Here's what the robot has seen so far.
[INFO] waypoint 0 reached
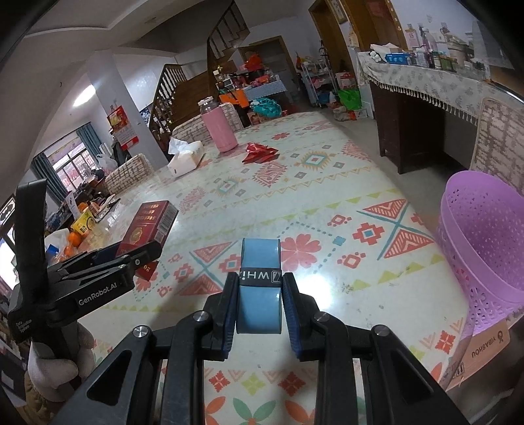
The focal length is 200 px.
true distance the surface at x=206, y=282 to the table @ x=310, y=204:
17.5 centimetres
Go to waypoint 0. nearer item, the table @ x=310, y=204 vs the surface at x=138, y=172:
the table @ x=310, y=204
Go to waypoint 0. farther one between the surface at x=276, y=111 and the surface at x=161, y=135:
the surface at x=161, y=135
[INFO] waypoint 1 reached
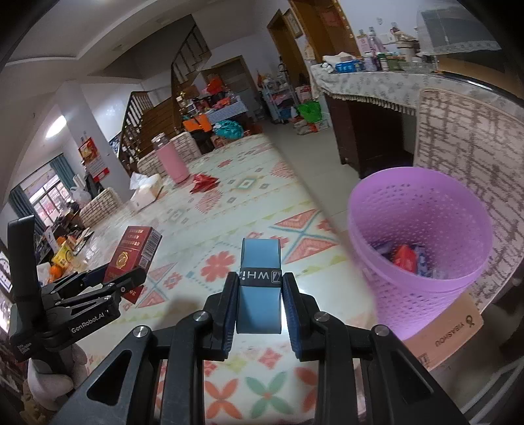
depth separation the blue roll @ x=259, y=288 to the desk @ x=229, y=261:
16.3 centimetres
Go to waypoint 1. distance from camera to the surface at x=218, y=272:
26.3 centimetres
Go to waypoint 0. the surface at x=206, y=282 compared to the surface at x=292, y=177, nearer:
the surface at x=206, y=282
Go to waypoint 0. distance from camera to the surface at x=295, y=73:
355.4 centimetres
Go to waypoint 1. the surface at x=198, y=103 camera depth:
276.9 centimetres
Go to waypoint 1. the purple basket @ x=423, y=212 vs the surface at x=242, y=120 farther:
the surface at x=242, y=120
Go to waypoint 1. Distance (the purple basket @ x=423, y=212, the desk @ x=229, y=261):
33.2 centimetres
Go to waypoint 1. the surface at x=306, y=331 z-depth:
6.8 centimetres
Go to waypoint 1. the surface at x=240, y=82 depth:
396.6 centimetres
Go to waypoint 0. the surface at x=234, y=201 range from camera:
35.5 centimetres
